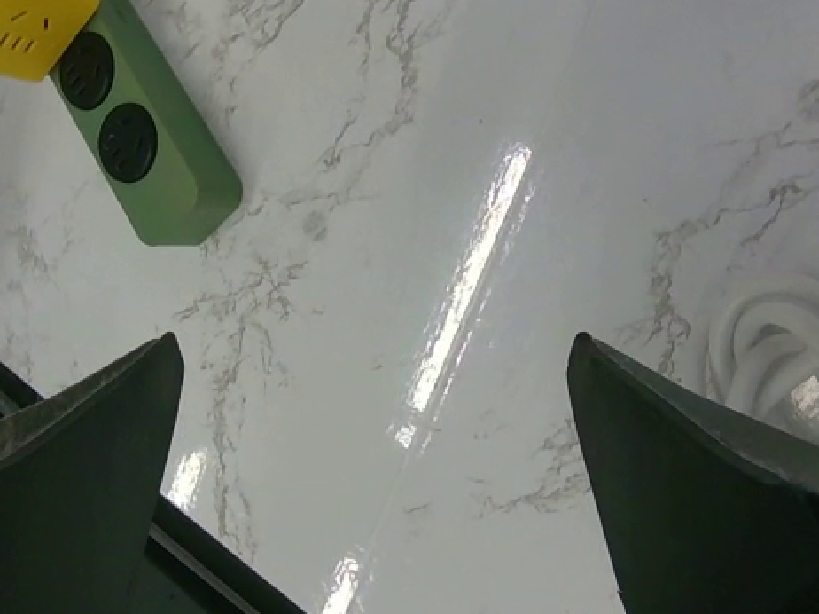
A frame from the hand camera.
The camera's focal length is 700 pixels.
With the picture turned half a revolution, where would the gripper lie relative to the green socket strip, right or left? left
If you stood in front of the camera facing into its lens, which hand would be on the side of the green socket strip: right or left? right
